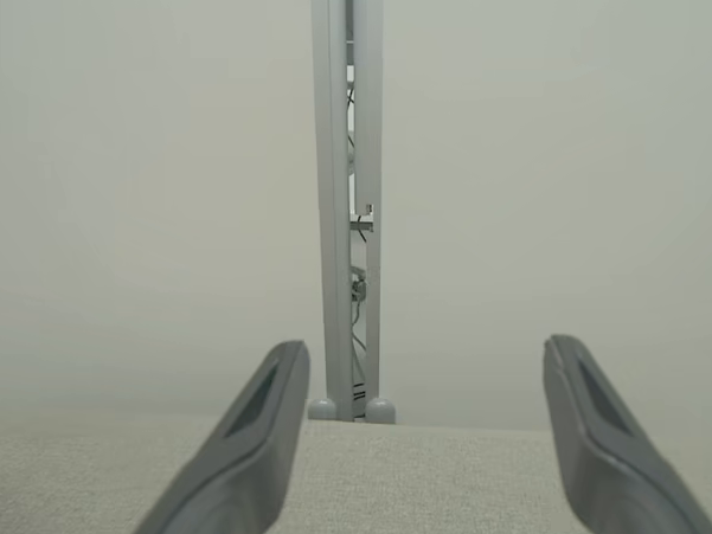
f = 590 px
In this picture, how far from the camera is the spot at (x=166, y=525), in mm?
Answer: 69
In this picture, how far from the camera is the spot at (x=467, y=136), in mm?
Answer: 647
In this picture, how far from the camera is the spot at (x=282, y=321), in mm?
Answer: 723
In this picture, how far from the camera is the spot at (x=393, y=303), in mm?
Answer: 707
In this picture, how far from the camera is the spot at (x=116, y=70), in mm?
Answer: 679
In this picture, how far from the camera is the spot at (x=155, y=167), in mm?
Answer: 699
